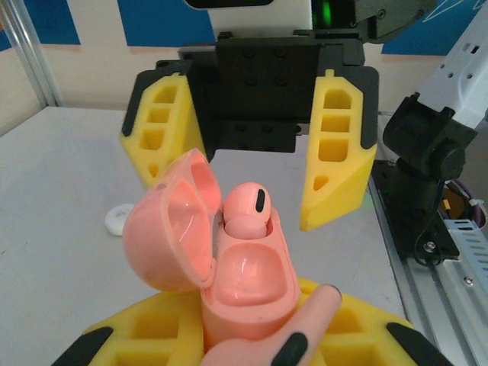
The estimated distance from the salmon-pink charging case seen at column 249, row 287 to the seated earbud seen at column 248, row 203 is 1.0 inches.
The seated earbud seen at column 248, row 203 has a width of 0.6 inches.
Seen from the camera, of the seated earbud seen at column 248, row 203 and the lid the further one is the seated earbud.
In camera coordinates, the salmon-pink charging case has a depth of 2.8 inches.
